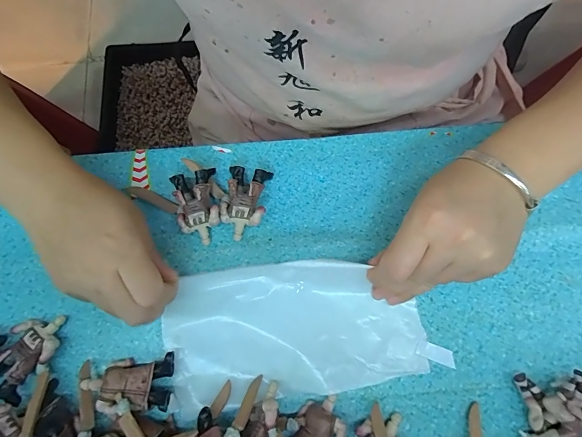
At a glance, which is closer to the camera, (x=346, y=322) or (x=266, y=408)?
(x=266, y=408)

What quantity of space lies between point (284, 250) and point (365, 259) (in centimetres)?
6.6

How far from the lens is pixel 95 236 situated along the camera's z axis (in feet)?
0.748

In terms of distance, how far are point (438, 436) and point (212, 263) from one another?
0.208 metres

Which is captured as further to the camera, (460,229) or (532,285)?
(532,285)

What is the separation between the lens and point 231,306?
0.287 m

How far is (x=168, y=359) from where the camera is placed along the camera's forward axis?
10.65 inches

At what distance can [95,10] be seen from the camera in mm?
1180

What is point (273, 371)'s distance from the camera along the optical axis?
0.275 metres

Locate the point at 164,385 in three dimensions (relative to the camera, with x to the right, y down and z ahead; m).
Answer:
(-0.094, 0.123, 0.275)

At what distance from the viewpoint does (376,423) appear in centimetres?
25.7

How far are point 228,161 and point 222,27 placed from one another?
114mm

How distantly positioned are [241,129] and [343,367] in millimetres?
289

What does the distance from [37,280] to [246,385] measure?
0.612 feet

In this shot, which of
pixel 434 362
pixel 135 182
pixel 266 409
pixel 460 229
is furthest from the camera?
pixel 135 182

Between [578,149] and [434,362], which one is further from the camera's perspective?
[434,362]

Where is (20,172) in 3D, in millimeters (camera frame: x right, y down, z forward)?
(-179, -31, 238)

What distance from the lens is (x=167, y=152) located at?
0.319 metres

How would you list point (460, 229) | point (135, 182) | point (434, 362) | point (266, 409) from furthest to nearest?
1. point (135, 182)
2. point (434, 362)
3. point (266, 409)
4. point (460, 229)

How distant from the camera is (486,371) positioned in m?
0.280

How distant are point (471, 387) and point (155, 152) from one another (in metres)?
0.313

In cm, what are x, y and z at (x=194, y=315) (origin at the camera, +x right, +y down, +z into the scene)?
(-7.5, 7.5, 28.7)

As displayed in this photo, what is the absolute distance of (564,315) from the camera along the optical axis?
288 millimetres
